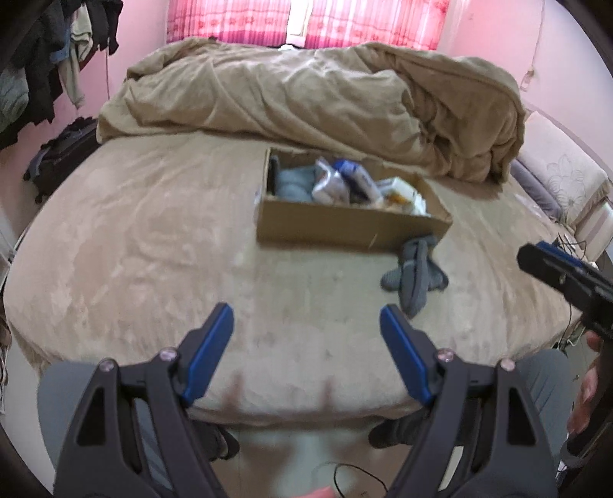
### Give me the range from the camera to point (225, 171).
The camera is 376 millimeters from point (225, 171).

### Tell me the distance between the camera and point (165, 336).
Its depth is about 193 millimeters.

### I'd like the distance from the camera to point (330, 399).
Point (330, 399) sits about 193 millimeters away.

### Compute the depth of point (286, 331) in camera coordinates.
It's 222 millimeters away.

### Point (163, 152) closer than 170 millimeters to the lens? Reply YES or NO.
NO

### hey which is further back, point (338, 80) or point (215, 321)
Point (338, 80) is deeper.

